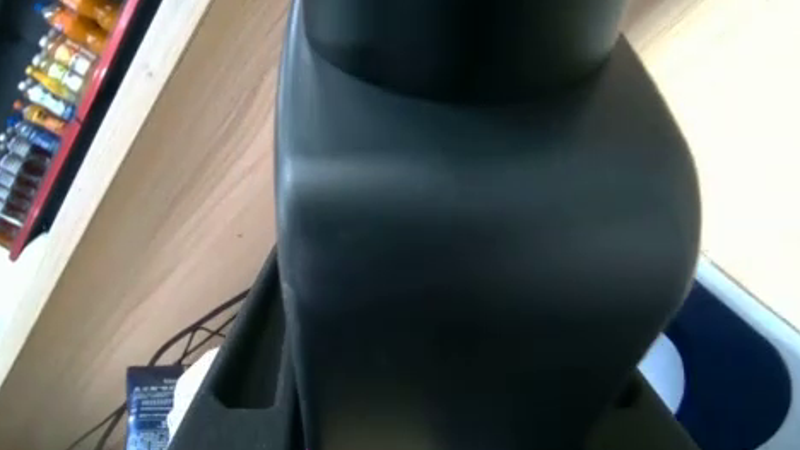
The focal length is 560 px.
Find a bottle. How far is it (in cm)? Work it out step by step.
Pixel: (67, 23)
Endpoints: (36, 4), (104, 43)
Size in the image = √((104 - 36)² + (43 - 4)²) = 78 px
Real size ≈ 22.8 cm
Depth = focal length × real size / size in the image = 560 × 22.8 / 78 = 163.7 cm
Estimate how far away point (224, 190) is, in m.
0.470
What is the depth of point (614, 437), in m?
0.079
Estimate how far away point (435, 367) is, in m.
0.059
